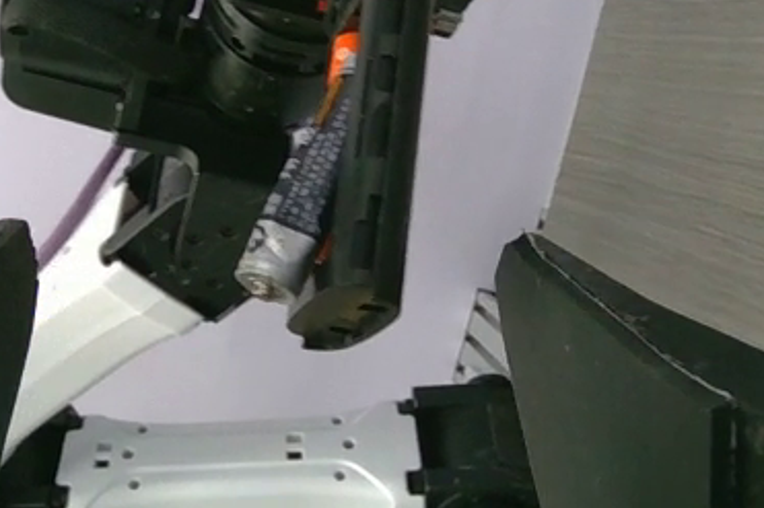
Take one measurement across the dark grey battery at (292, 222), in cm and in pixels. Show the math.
Real size ~ 3.4 cm
Opposite edges: (259, 299), (347, 99)
Size in pixels = sqrt((347 - 259)**2 + (299 - 99)**2) = 219 px
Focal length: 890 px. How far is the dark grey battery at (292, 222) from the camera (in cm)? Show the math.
Distance from the camera = focal length * real size / size in pixels = 890 * 3.4 / 219 = 13.8 cm
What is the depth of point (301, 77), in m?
0.296
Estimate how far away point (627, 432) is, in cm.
9.7
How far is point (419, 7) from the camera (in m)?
0.139
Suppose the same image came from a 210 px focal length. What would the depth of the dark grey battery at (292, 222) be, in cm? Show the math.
Distance from the camera = focal length * real size / size in pixels = 210 * 3.4 / 219 = 3.3 cm
